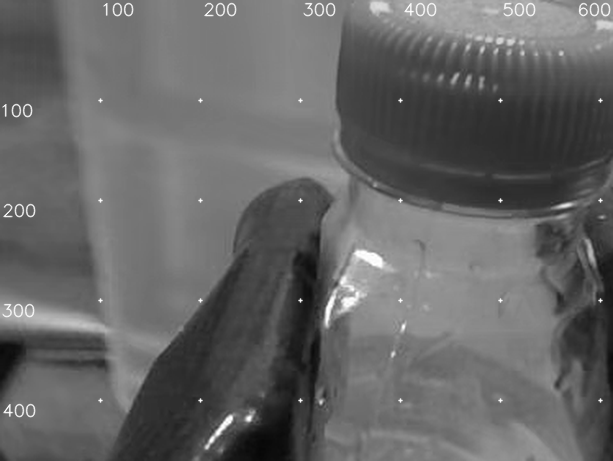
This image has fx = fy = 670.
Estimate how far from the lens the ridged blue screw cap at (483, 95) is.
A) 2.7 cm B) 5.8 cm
B) 5.8 cm

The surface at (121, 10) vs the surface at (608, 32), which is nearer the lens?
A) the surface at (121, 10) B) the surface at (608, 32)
B) the surface at (608, 32)

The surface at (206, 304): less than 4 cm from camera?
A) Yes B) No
B) No

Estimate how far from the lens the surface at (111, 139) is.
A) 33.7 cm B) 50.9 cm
B) 50.9 cm

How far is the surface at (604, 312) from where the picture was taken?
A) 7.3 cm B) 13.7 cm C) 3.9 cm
A) 7.3 cm

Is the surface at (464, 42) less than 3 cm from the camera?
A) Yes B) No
B) No

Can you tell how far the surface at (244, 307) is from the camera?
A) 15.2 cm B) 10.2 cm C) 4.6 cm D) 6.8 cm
D) 6.8 cm

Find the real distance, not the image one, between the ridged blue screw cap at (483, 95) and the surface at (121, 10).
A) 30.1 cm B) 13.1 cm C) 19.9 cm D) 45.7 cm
D) 45.7 cm

